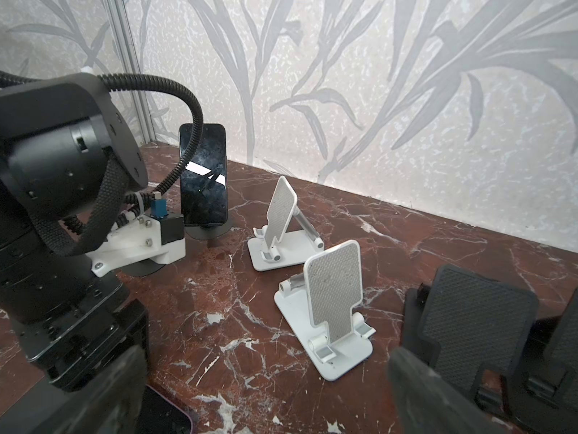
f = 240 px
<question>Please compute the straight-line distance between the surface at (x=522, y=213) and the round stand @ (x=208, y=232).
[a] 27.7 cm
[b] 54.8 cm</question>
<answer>b</answer>
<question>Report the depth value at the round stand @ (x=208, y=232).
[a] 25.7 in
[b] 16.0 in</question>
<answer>b</answer>
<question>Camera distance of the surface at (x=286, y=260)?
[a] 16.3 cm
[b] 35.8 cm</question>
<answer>b</answer>
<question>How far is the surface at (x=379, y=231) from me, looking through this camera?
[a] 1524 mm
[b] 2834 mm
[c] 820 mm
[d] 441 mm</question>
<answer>d</answer>
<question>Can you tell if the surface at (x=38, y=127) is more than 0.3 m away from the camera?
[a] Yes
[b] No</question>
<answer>b</answer>
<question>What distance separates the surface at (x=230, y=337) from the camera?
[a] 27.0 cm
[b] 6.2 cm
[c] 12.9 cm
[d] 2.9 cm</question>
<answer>a</answer>
